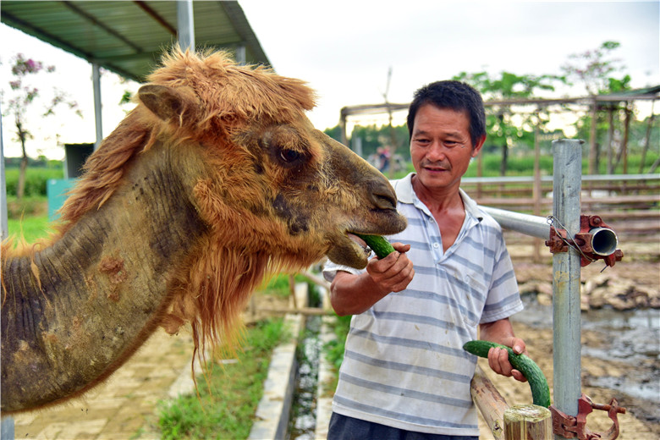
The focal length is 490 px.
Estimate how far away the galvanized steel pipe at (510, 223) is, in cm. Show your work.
Opposite edges: (480, 208), (548, 221)
True size ≈ 29.5 cm
Size in pixels = √((548 - 480)² + (221 - 208)²) = 69 px
Depth = focal length × true size / size in pixels = 490 × 29.5 / 69 = 209.5 cm
